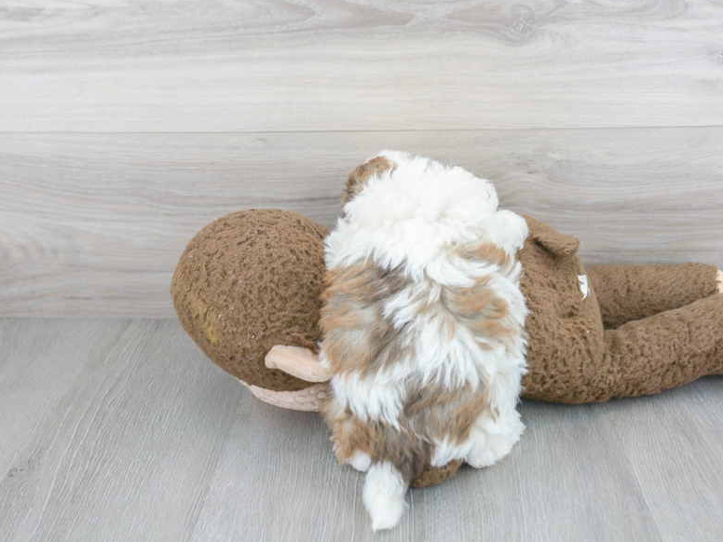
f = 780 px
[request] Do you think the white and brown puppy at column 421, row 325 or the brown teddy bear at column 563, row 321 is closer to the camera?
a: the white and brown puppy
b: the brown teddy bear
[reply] a: the white and brown puppy
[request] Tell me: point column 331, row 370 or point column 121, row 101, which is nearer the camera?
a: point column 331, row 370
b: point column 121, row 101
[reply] a: point column 331, row 370
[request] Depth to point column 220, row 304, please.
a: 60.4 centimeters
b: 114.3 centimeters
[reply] a: 60.4 centimeters
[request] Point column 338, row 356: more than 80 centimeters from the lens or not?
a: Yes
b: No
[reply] b: No
